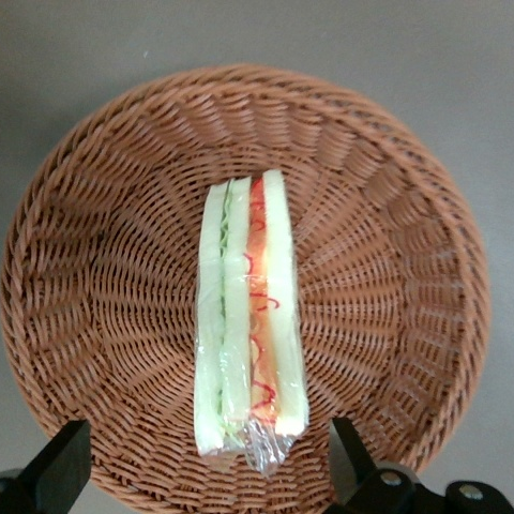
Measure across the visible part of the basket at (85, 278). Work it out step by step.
Physical span ≈ 28.5 cm
Opposite edges: (1, 289), (488, 289)
Apparent span = 488 − 1 = 487 px
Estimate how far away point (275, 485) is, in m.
0.287
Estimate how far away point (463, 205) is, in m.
0.224
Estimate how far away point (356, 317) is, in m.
0.281
